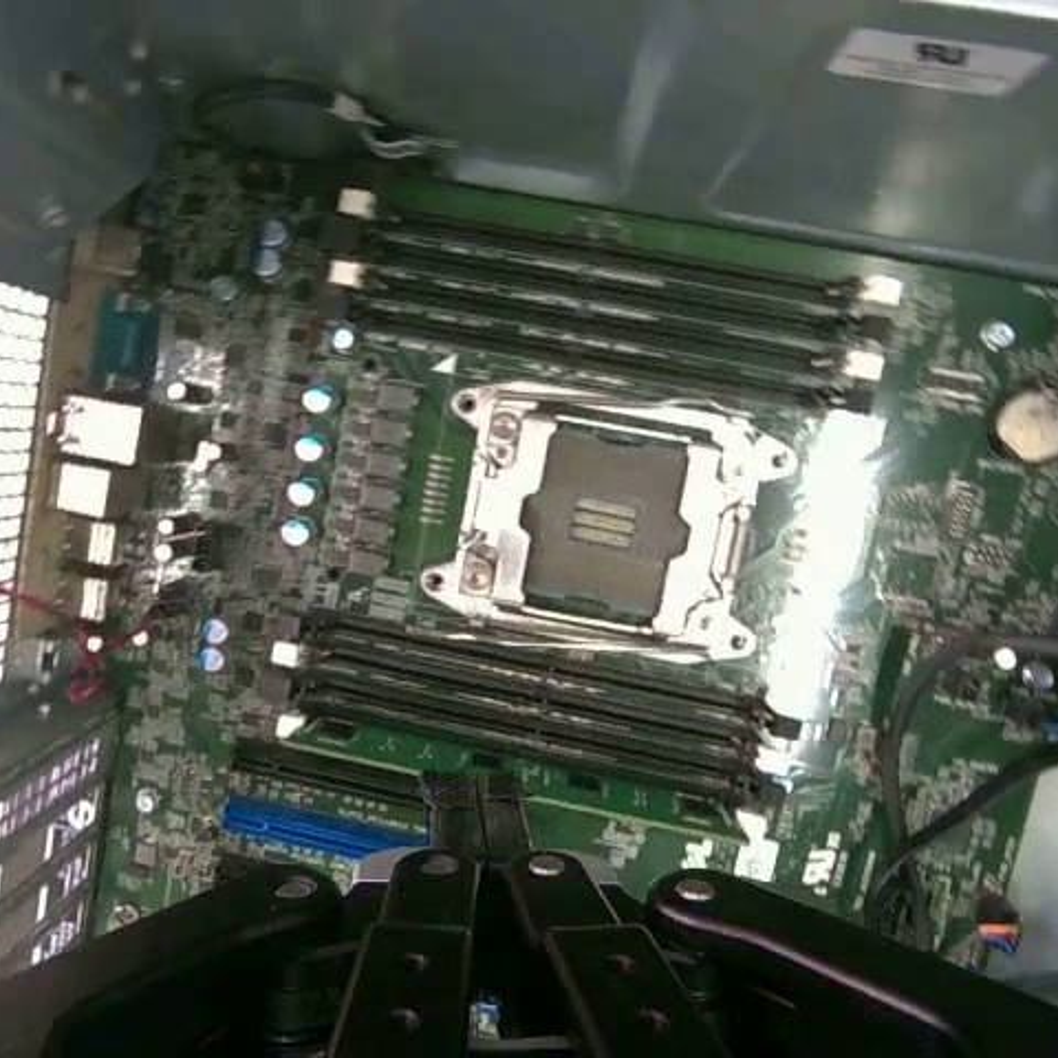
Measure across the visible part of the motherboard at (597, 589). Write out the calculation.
Physical size ≈ 26.9 cm
Opposite edges: (71, 527), (951, 631)
Apparent size = √((951 − 71)² + (631 − 527)²) = 886 px
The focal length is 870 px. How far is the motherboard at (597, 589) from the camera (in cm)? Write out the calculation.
Distance from the camera = focal length × physical size ÷ apparent size = 870 × 26.9 ÷ 886 = 26.4 cm
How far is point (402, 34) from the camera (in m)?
0.175
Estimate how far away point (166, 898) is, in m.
0.296
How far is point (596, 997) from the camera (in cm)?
7.7
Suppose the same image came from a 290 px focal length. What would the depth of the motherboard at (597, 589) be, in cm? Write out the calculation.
Distance from the camera = focal length × physical size ÷ apparent size = 290 × 26.9 ÷ 886 = 8.8 cm
